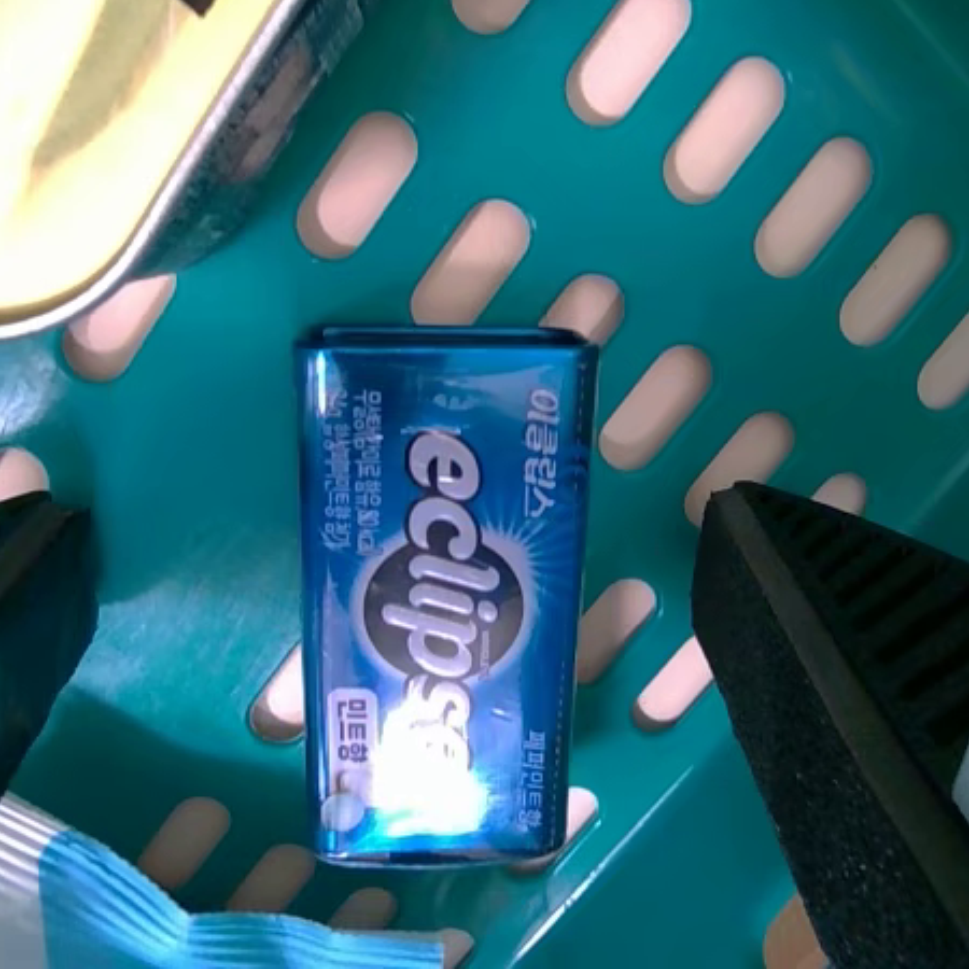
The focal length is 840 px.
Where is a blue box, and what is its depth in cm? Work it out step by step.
Pixel: (444, 440)
Opposite edges: (304, 596), (580, 596)
Span in the image = 580 − 304 = 276 px
Physical span ≈ 3.7 cm
Distance from the camera = focal length × physical span ÷ span in the image = 840 × 3.7 ÷ 276 = 11.3 cm
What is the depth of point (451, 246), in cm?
12.1
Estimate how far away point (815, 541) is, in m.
0.103
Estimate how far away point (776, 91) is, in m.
0.119
